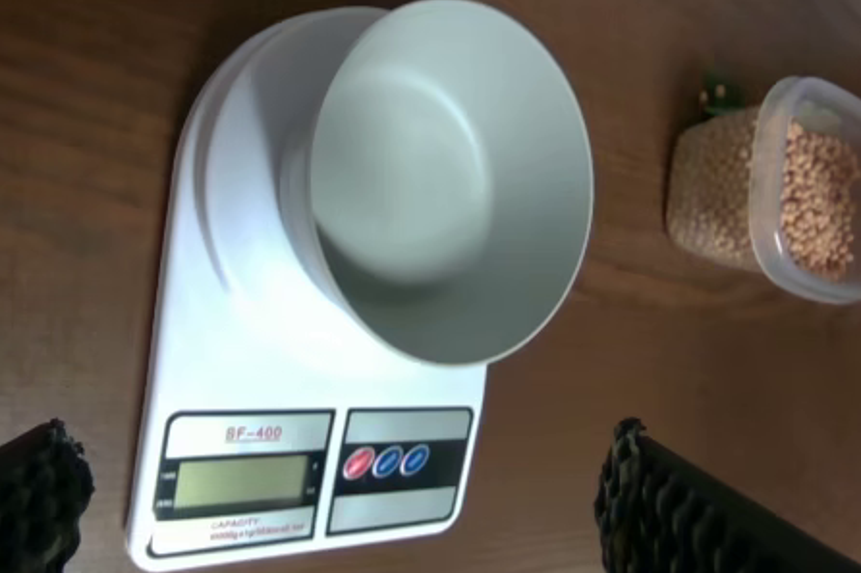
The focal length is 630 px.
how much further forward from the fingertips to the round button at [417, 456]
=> approximately 13.9 centimetres
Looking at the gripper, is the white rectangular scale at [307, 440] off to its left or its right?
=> left
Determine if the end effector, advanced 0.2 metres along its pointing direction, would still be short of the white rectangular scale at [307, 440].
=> nope
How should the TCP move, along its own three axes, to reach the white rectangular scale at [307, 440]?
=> 1.6 centimetres to the left, 10.6 centimetres down, 11.9 centimetres forward
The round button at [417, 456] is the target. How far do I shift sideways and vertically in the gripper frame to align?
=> 3.1 centimetres to the right, 13.4 centimetres down
